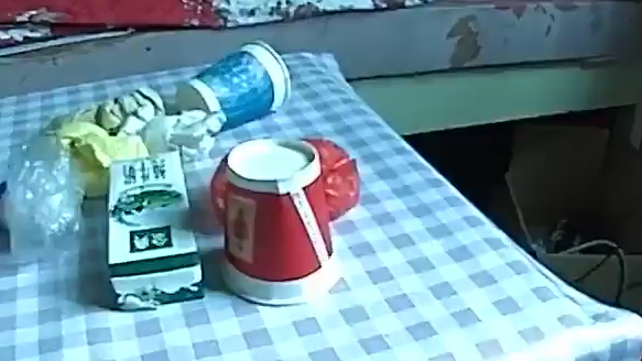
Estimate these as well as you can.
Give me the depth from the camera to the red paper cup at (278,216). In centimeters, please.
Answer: 37.2 cm.
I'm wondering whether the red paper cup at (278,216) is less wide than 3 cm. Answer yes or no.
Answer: No.
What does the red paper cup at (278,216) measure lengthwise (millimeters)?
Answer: 95 mm.
